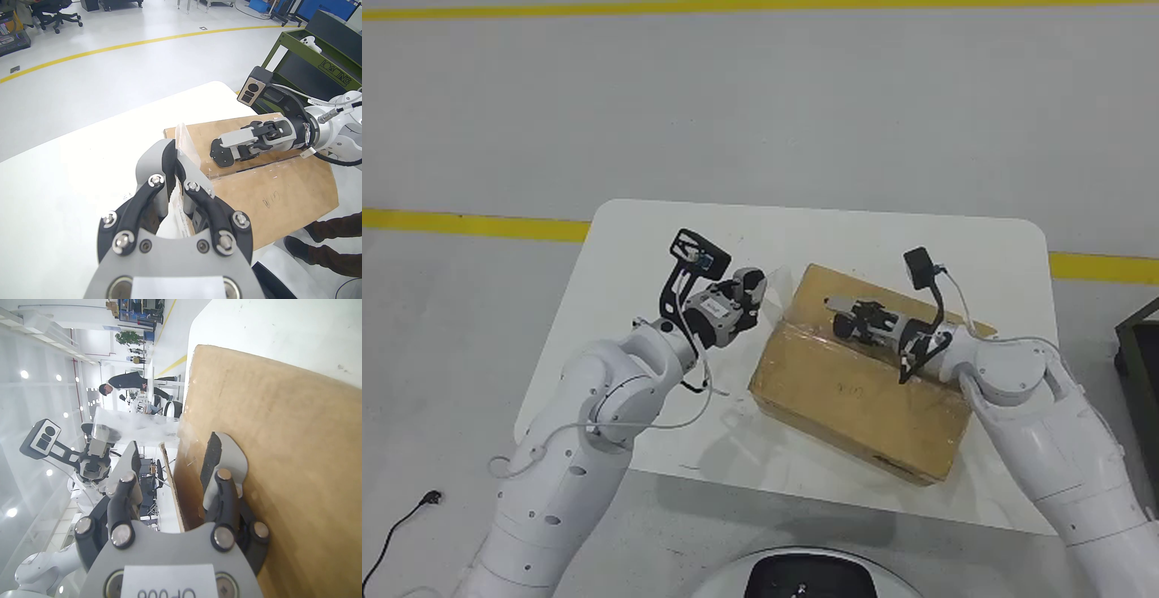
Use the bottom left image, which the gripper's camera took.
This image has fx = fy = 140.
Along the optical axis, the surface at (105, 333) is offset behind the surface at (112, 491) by 550.3 cm.
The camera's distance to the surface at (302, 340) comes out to 16.2 cm.
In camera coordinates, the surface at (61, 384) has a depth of 511.7 cm.
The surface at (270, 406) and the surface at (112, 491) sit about 10.5 cm from each other.
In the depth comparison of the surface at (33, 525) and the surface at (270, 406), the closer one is the surface at (270, 406).
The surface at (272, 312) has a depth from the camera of 19.8 cm.
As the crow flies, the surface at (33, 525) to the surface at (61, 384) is 497.4 cm.
